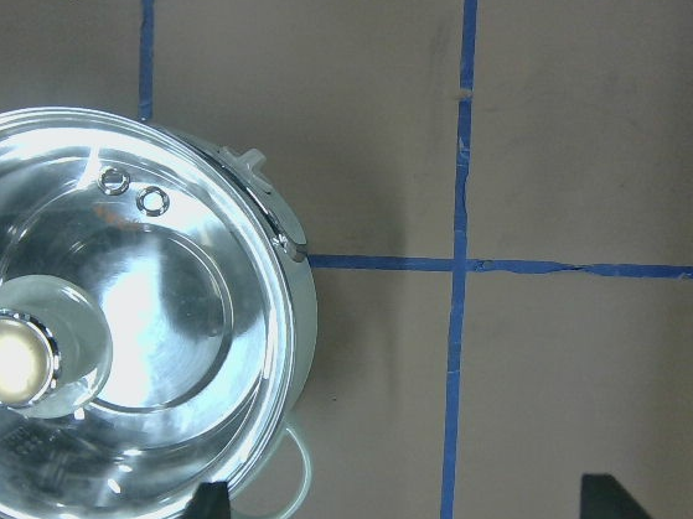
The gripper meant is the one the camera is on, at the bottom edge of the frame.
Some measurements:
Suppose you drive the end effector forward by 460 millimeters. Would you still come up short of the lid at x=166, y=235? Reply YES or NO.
NO
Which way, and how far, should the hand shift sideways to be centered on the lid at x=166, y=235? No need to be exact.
145 millimeters left.
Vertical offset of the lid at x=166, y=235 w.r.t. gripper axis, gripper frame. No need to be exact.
A correction of 68 millimeters up.
